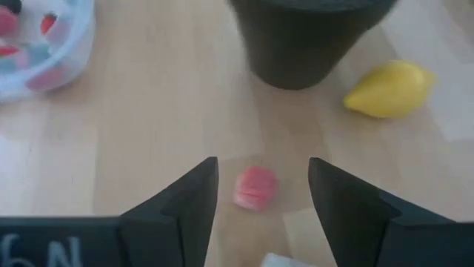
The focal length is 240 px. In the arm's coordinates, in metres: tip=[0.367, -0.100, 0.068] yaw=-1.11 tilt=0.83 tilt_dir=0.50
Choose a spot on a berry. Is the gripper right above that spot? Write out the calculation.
Berry: at (256, 188)
Where the gripper would land: (255, 203)
Gap right in the picture ≈ 0.001 m
Gap up in the picture ≈ 0.009 m
Picture right, in the arm's axes = (cos(yaw), sin(yaw)) = (cos(-1.11), sin(-1.11)) = (0.445, -0.896)
Picture up, in the arm's axes = (-sin(yaw), cos(yaw)) = (0.896, 0.445)
Move = gap right · picture right + gap up · picture up = 0.001 · (0.445, -0.896) + 0.009 · (0.896, 0.445) = (0.009, 0.003) m
Target = tip + move = (0.367, -0.100) + (0.009, 0.003) = (0.376, -0.097) m
Distance to move = √(0.009² + 0.003²) = 0.009 m
Lined up (within 0.02 m)? 0.009 < 0.02, so yes
